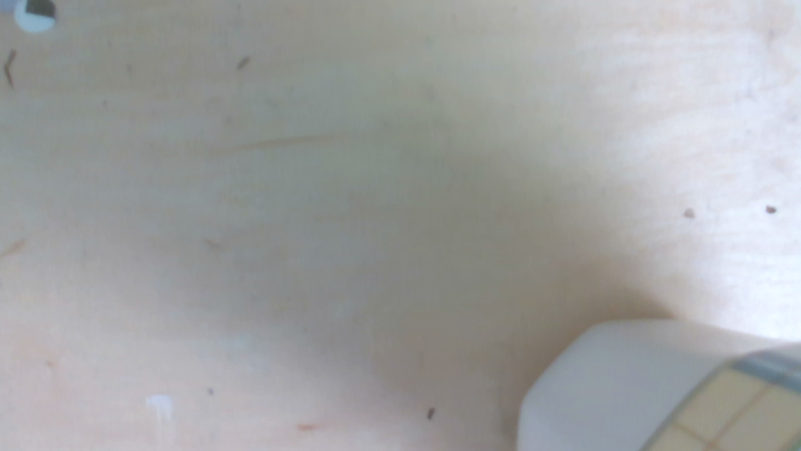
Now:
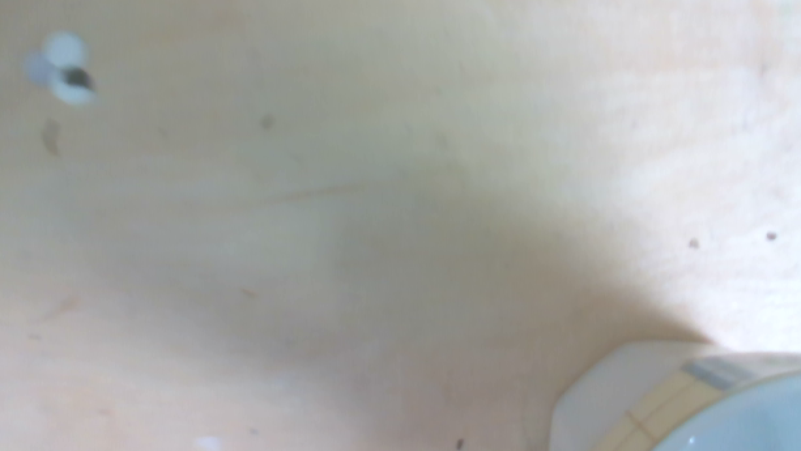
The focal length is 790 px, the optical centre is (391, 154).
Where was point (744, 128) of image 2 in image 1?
[747, 97]
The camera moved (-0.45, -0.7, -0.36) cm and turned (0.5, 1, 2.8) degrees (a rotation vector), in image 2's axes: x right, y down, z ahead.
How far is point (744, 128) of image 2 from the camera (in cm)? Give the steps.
In image 1: (747, 97)
Lens distortion: small
With the camera's turn undone = (747, 97) rotated by (-0.5, -1, -2.8) degrees = (727, 87)
Shift in y = 87 - 128 = -41 px
Pixels from centre = 87 - 154 = -67 px
Depth = (focal length * move down - pixels from centre * move ahead) / shift = (790 * (-0.7) - (-67) * (-0.36)) / (-41) = (-553 - 24.12) / (-41) = -577.12 / (-41) = 14.1 cm
